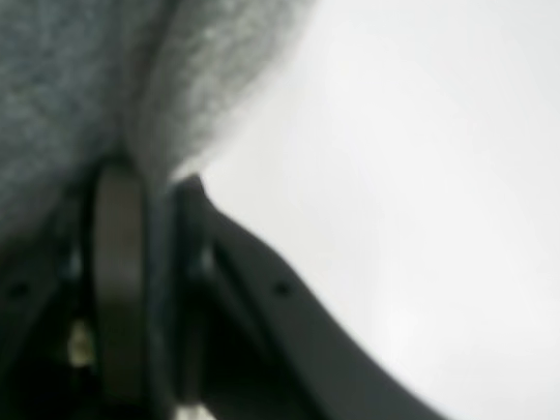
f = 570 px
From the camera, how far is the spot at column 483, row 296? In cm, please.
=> Its depth is about 16.1 centimeters.
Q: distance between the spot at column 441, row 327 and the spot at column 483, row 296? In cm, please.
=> They're about 1.4 centimeters apart.
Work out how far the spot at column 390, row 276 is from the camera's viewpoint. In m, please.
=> Estimated at 0.154 meters.
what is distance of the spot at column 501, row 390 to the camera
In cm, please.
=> It's 15.9 centimeters away.
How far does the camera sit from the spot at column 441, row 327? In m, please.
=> Looks like 0.157 meters.
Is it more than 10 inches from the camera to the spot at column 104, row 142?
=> no
